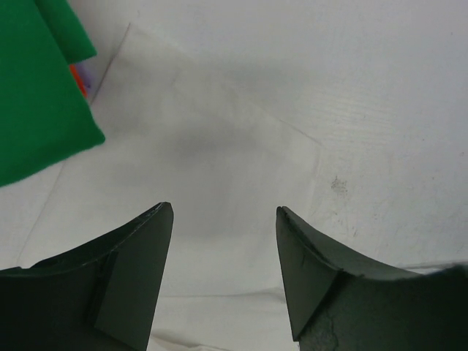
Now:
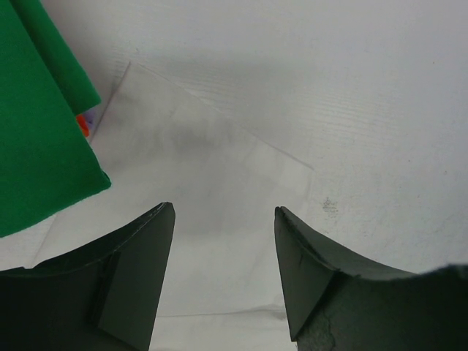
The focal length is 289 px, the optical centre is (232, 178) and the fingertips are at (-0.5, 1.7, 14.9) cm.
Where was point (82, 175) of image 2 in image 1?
[75, 127]
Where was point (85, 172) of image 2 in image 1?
[78, 124]
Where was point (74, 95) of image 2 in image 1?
[67, 42]
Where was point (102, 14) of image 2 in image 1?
out of view
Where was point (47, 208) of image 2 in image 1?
[37, 159]
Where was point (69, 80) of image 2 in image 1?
[62, 26]
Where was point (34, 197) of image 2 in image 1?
[24, 146]
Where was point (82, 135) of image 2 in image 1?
[76, 86]
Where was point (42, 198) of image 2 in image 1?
[32, 148]
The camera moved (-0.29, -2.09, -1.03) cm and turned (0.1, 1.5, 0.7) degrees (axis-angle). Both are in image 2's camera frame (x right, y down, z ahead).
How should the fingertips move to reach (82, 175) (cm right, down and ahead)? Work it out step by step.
In image 1: (75, 127)
Lens distortion: small
Without the rotation = (75, 127) rotated by (-0.1, -1.5, -0.7) degrees = (64, 129)
Shift in y = 129 − 175 = -46 px
Pixels from centre = 129 − 178 = -49 px
Depth = (focal length × move down − pixels from centre × move ahead) / shift = (289 × (-2.09) − (-49) × (-1.03)) / (-46) = (-604.01 − 50.47) / (-46) = -654.48 / (-46) = 14.2 cm
Right of the camera = (x − centre x) × depth / focal length = (82 − 232) × 14.2 / 289 = -7.4 cm
Down from the camera = (y − centre y) × depth / focal length = (175 − 178) × 14.2 / 289 = -0.1 cm
From the fingertips = (right, down, depth) − fingertips = (-7.4, -0.1, 14.2) − (-0.5, 1.7, 14.9) = (-6.9, -1.8, -0.7) cm
Between the fingers? no
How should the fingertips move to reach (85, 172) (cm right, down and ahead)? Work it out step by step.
In image 1: (78, 124)
Lens distortion: small
Without the rotation = (78, 124) rotated by (-0.1, -1.5, -0.7) degrees = (68, 126)
Shift in y = 126 − 172 = -46 px
Pixels from centre = 126 − 178 = -52 px
Depth = (focal length × move down − pixels from centre × move ahead) / shift = (289 × (-2.09) − (-52) × (-1.03)) / (-46) = (-604.01 − 53.56) / (-46) = -657.57 / (-46) = 14.3 cm
Right of the camera = (x − centre x) × depth / focal length = (85 − 232) × 14.3 / 289 = -7.3 cm
Down from the camera = (y − centre y) × depth / focal length = (172 − 178) × 14.3 / 289 = -0.3 cm
From the fingertips = (right, down, depth) − fingertips = (-7.3, -0.3, 14.3) − (-0.5, 1.7, 14.9) = (-6.8, -2.0, -0.6) cm
Between the fingers? no
